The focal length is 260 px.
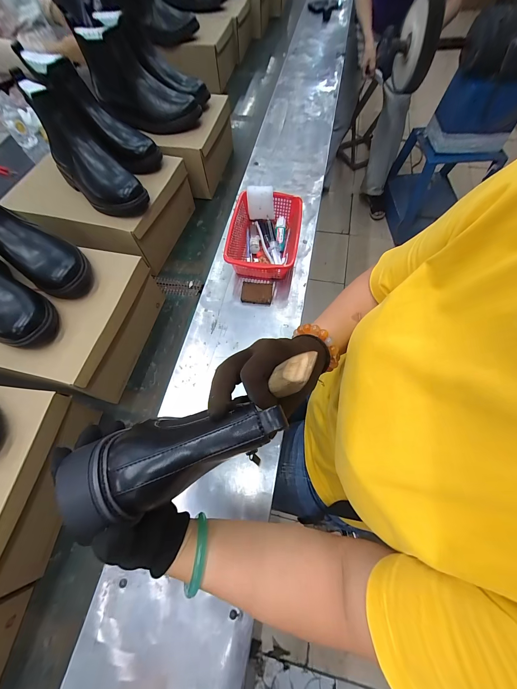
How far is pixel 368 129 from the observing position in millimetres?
2001

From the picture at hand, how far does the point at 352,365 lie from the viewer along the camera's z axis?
11.02 inches

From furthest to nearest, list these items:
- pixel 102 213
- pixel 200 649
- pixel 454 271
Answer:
pixel 102 213 > pixel 200 649 > pixel 454 271

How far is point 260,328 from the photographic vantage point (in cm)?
54.3

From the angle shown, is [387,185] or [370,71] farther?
[387,185]

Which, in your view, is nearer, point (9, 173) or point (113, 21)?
point (113, 21)

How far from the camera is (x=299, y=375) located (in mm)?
177

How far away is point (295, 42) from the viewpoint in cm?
100.1

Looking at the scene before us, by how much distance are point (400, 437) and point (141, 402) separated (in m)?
0.448

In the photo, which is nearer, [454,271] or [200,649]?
[454,271]

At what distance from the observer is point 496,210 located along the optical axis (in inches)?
7.19

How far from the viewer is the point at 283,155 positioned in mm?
775

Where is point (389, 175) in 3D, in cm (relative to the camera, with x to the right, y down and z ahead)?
(80.7, -104.4, 159.9)

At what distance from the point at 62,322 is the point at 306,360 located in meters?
0.474

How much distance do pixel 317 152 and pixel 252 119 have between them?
34.0 cm

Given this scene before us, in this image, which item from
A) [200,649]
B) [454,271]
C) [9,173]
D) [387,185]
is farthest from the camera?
[387,185]

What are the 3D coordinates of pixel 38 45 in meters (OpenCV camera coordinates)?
(-0.776, -1.055, 0.915)

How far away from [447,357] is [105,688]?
0.562m

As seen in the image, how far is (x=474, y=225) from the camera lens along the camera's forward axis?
0.632 feet

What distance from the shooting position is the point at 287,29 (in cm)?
104.4

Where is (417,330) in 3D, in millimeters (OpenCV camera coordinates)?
(138, -12, 225)

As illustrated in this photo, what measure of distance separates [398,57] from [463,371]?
1503 mm

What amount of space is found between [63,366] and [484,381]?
58.7 centimetres
